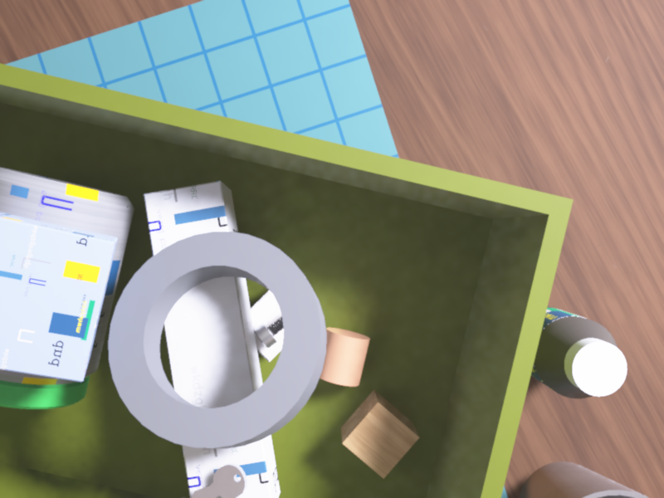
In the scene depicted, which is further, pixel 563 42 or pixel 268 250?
pixel 563 42

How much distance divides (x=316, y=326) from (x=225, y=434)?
71mm

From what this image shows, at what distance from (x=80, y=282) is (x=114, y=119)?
10.4cm

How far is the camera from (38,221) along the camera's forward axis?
37.5 cm

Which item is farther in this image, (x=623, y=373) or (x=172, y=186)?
(x=172, y=186)

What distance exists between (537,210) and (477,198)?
31 millimetres

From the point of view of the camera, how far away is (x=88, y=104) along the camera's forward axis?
0.348 meters

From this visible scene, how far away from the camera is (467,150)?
0.473 m

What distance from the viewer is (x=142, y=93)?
18.38 inches

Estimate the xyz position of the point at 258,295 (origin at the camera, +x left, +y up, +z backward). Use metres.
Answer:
(0.050, -0.032, -0.468)

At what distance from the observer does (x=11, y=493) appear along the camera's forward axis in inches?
16.86

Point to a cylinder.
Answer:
[344,357]

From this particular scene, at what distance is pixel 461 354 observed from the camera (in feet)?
1.538

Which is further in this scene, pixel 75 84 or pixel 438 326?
pixel 438 326

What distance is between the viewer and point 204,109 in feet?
1.534

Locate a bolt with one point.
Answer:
(269,332)

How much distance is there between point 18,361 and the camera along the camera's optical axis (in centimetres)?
33.3

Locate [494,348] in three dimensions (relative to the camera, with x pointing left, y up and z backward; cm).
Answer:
(-9.3, -5.7, -39.4)

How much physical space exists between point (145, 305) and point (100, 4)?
0.747 ft
